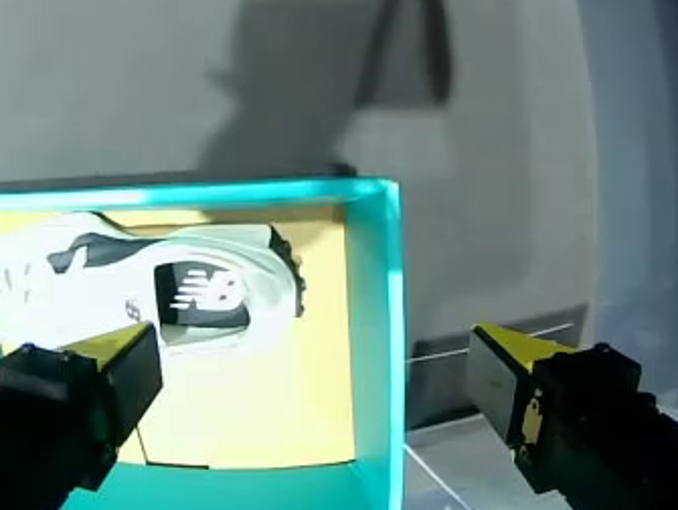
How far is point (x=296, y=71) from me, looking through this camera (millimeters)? It's 339 mm away.
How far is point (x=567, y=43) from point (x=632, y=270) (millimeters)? Around 1323 mm.
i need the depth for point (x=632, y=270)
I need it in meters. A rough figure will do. I'd say 1.34 m.
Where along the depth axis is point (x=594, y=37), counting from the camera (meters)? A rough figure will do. Its depth is about 1.16 m.
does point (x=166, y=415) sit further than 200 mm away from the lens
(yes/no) yes
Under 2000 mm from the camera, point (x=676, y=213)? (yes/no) yes
